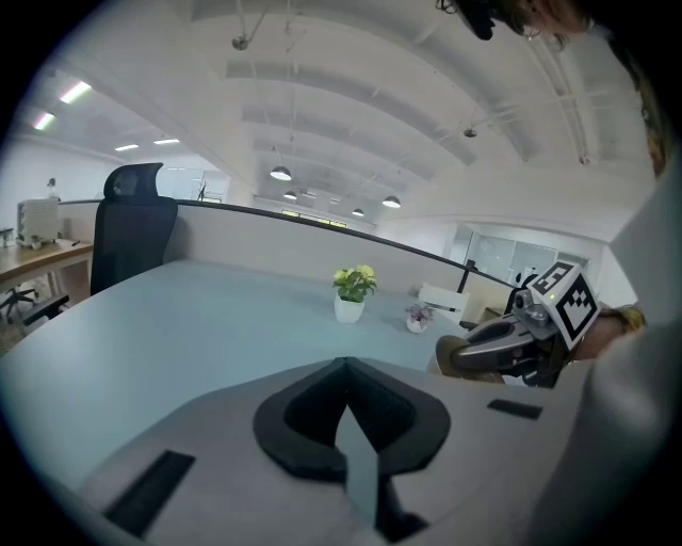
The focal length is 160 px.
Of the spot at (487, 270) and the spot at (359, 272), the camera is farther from the spot at (487, 270).
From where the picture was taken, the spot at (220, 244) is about 0.582 metres away.
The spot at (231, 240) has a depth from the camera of 0.593 metres.
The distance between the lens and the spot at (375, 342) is 0.358 metres.
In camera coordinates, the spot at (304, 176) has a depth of 5.176 metres.
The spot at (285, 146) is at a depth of 3.757 metres.
